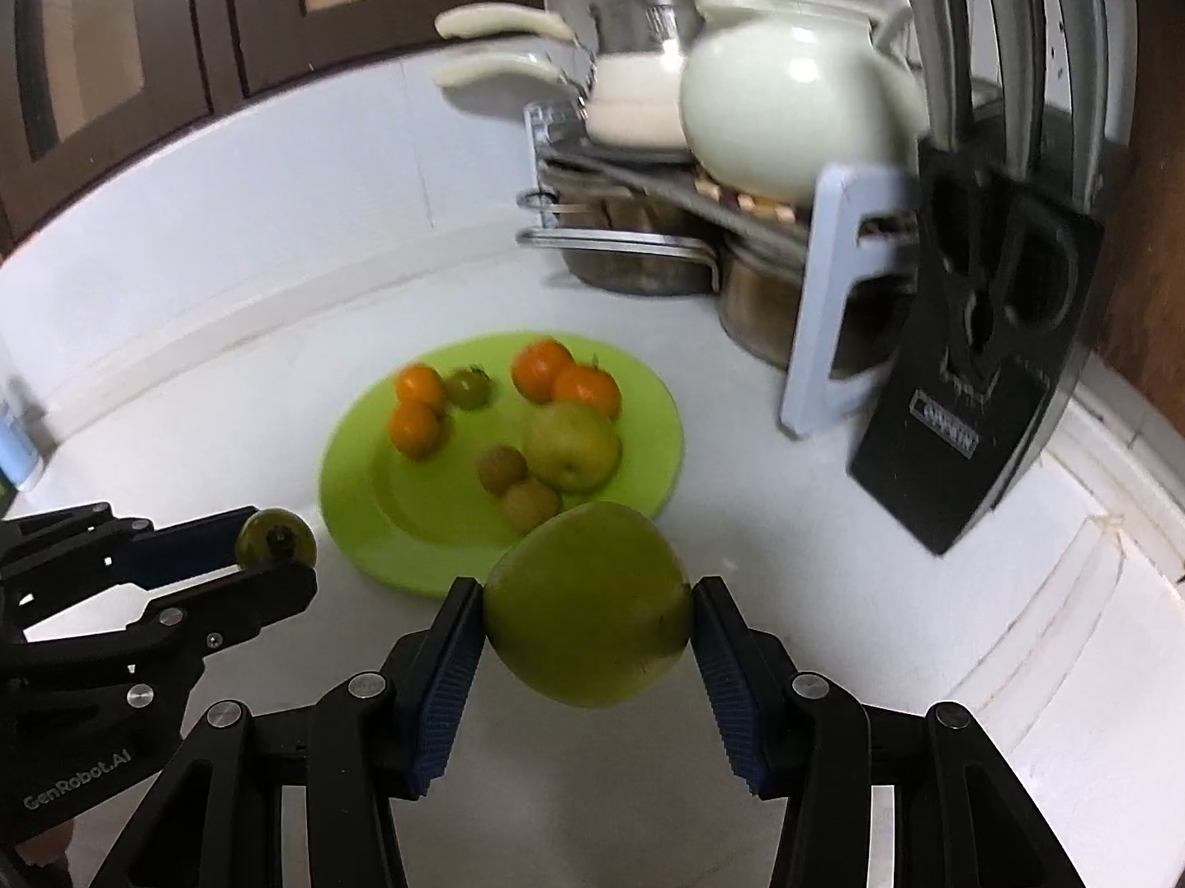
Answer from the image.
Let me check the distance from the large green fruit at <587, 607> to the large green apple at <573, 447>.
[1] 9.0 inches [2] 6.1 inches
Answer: [2]
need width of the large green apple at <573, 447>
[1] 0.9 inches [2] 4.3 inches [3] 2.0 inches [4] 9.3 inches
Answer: [3]
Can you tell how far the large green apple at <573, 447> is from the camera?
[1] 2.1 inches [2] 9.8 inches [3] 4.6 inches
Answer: [2]
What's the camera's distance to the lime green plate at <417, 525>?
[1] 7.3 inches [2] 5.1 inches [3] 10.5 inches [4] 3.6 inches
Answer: [3]
